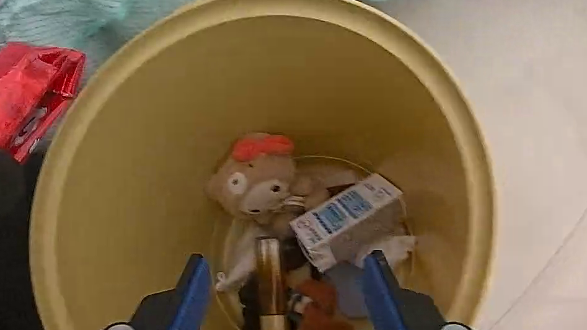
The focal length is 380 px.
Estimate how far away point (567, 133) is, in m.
0.407
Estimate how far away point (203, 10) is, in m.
0.252
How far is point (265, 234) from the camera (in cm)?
44.2
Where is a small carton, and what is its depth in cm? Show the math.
Position in the image: (348, 221)
Endpoints: (337, 195), (365, 244)
Span in the image = √((365 - 337)² + (244 - 195)²) = 56 px
Physical span ≈ 6.1 cm
Depth = focal length · physical span / span in the image = 380 · 6.1 / 56 = 41.4 cm
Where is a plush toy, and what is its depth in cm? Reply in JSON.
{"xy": [251, 184], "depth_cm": 38.7}
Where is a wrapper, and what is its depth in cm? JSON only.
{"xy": [7, 103], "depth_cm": 9.4}
